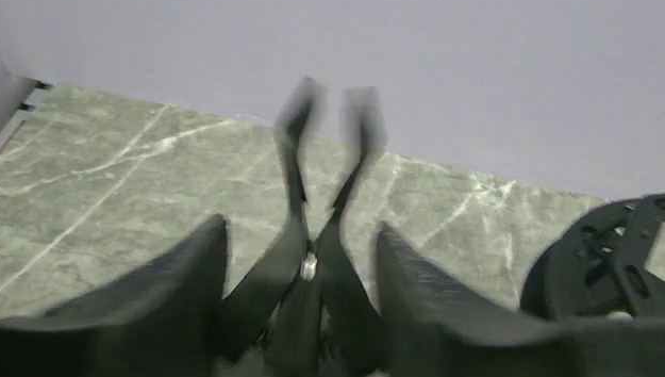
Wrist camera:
Let me know the depth of the point at (x=61, y=203).
Answer: 371 mm.
Next: the point at (x=27, y=197) or the point at (x=204, y=115), which is closer to the camera?
Answer: The point at (x=27, y=197).
what is distance of the point at (x=221, y=261) to the camera
Answer: 122 mm.
If I'm looking through this camera, how far away is the point at (x=417, y=185)?
Answer: 409 mm.
How far is the point at (x=221, y=261) to the point at (x=312, y=154)?
Answer: 299 mm.
